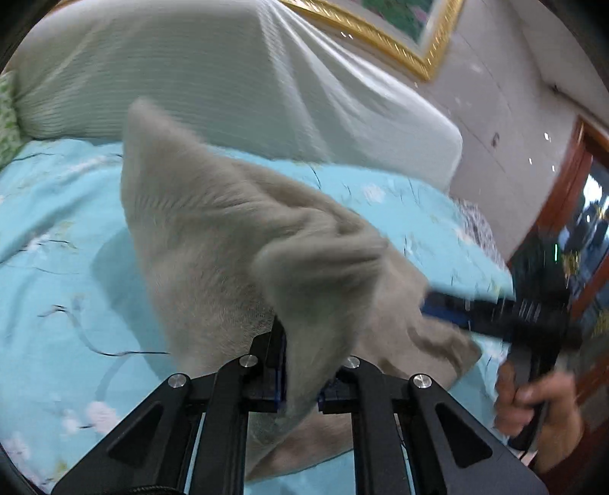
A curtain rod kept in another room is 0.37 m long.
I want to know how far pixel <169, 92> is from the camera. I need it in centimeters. 29.1
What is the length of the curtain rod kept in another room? 0.37 m
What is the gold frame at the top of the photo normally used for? It is used to hold and display a picture on a wall.
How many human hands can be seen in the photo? One
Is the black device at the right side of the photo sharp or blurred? It is blurred, especially around its upper part.
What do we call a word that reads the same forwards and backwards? A palindrome
